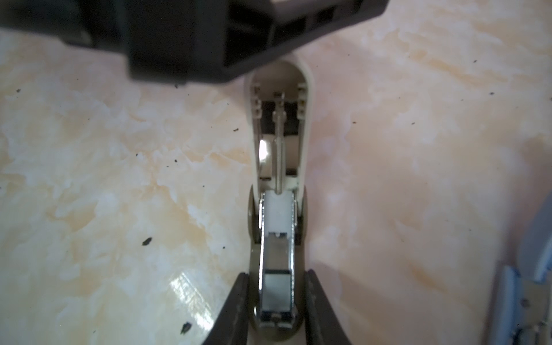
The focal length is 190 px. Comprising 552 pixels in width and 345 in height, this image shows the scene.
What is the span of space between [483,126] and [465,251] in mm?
75

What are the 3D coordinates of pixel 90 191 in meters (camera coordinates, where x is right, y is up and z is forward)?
(-0.121, -0.011, 0.126)

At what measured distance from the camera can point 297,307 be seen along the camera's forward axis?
0.281 feet

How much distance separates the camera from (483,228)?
0.329 feet

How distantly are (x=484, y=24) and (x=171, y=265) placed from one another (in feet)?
0.882

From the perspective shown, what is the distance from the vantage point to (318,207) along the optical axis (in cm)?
11.1

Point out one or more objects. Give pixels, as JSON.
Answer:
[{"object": "small beige stapler", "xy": [276, 215]}]

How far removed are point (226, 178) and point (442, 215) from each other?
12.3cm

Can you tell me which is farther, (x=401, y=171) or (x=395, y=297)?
(x=401, y=171)

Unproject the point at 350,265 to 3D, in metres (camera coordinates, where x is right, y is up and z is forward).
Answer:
(0.039, -0.045, 0.100)

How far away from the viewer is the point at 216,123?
0.447 ft

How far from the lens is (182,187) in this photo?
0.399 ft

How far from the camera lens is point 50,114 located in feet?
0.497

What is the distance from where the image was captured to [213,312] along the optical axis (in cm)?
9.7

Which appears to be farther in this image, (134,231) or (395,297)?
(134,231)

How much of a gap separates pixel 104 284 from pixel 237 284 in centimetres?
8.2

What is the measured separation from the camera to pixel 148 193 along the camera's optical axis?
0.401 ft

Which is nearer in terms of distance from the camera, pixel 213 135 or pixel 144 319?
pixel 144 319
